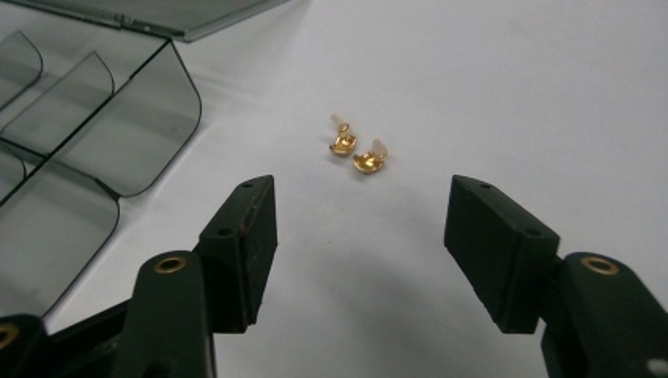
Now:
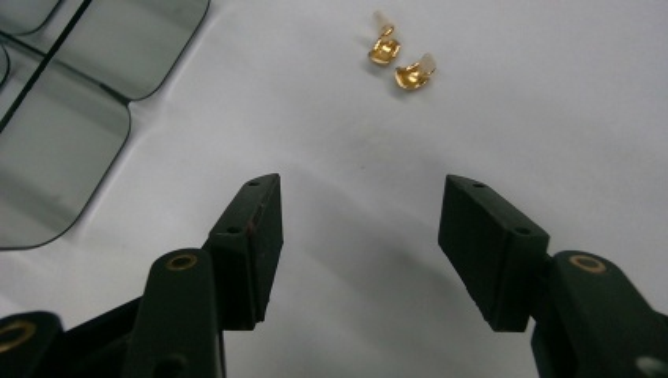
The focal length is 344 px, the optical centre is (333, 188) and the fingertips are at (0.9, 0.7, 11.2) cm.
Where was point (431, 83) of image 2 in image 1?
[385, 166]
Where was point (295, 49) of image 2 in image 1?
[268, 150]
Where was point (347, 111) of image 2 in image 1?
[313, 194]
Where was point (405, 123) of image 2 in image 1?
[367, 201]
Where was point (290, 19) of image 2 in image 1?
[265, 128]
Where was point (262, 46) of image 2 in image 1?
[241, 150]
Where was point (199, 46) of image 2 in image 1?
[188, 153]
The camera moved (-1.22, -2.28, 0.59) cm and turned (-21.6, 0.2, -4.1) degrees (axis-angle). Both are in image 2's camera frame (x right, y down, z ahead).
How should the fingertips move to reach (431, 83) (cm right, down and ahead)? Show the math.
In image 1: (385, 166)
Lens distortion: small
Corrected for the turn = (385, 166) rotated by (21.6, -0.2, 4.1) degrees = (396, 30)
Shift in y = 30 - 83 = -53 px
Pixels from centre = 30 - 188 = -158 px
Depth = (focal length * move down - pixels from centre * move ahead) / shift = (344 * (-2.28) - (-158) * 0.59) / (-53) = (-784.32 - (-93.22)) / (-53) = -691.1 / (-53) = 13.0 cm
Right of the camera = (x - centre x) * depth / focal length = (431 - 333) * 13.0 / 344 = 3.7 cm
Down from the camera = (y - centre y) * depth / focal length = (83 - 188) * 13.0 / 344 = -4.0 cm
Offset = (right, down, depth) - fingertips = (3.7, -4.0, 13.0) - (0.9, 0.7, 11.2) = (2.8, -4.7, 1.8) cm
Between the fingers? no
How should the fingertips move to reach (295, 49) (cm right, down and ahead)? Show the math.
In image 1: (268, 150)
Lens distortion: small
Corrected for the turn = (268, 150) rotated by (21.6, -0.2, 4.1) degrees = (267, 0)
Shift in y = 0 - 49 = -49 px
Pixels from centre = 0 - 188 = -188 px
Depth = (focal length * move down - pixels from centre * move ahead) / shift = (344 * (-2.28) - (-188) * 0.59) / (-49) = (-784.32 - (-110.92)) / (-49) = -673.4 / (-49) = 13.7 cm
Right of the camera = (x - centre x) * depth / focal length = (295 - 333) * 13.7 / 344 = -1.5 cm
Down from the camera = (y - centre y) * depth / focal length = (49 - 188) * 13.7 / 344 = -5.5 cm
Offset = (right, down, depth) - fingertips = (-1.5, -5.5, 13.7) - (0.9, 0.7, 11.2) = (-2.4, -6.2, 2.5) cm
Between the fingers? no
